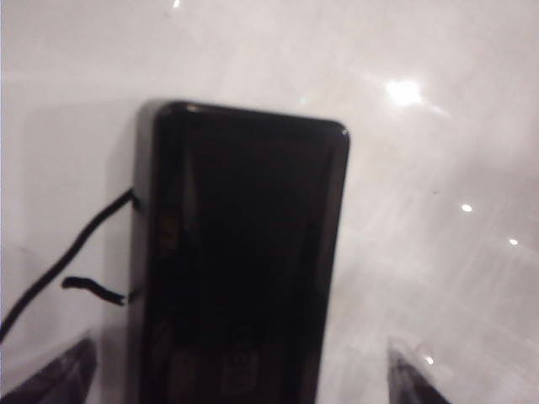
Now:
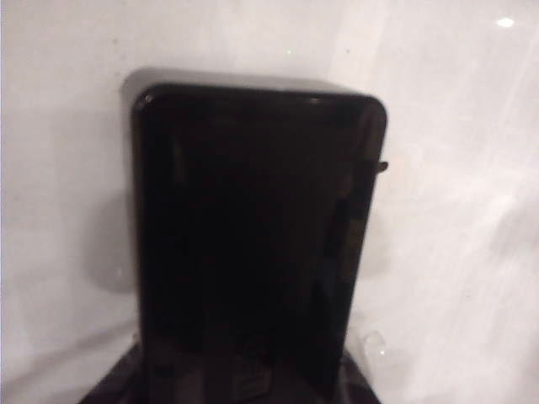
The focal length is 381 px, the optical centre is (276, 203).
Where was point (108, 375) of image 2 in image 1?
on the gripper
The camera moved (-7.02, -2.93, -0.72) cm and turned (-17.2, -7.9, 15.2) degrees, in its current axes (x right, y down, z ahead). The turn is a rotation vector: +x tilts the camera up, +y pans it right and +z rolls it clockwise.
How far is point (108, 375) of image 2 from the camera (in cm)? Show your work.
In image 1: it moves with the camera, so can't triangulate
Estimated depth ~ 8.1 cm
